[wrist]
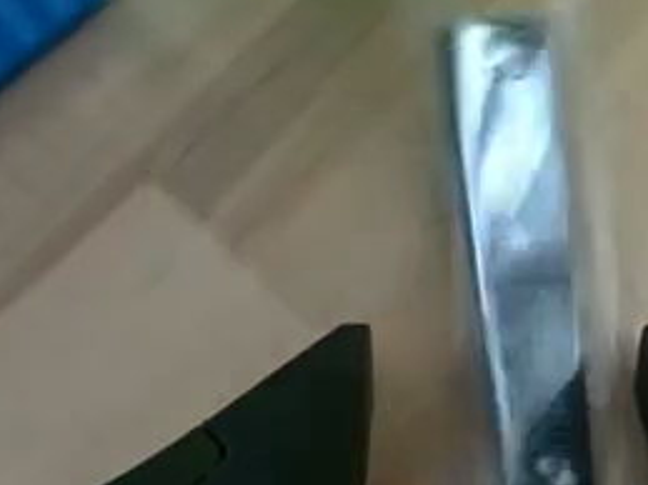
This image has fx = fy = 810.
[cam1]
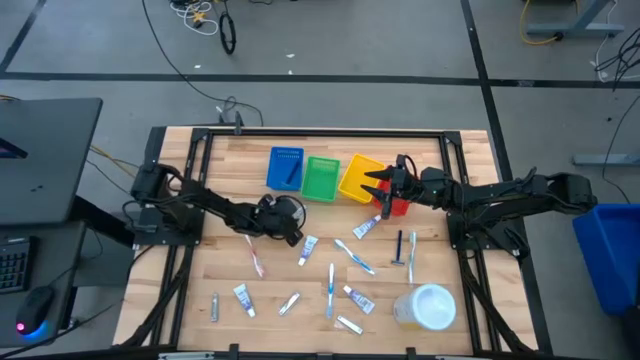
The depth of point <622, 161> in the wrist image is 12 centimeters.
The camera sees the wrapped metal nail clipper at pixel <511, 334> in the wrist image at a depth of 11 centimeters.
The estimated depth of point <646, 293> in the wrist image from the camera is 11 centimeters.
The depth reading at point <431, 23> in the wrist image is 13 centimeters.
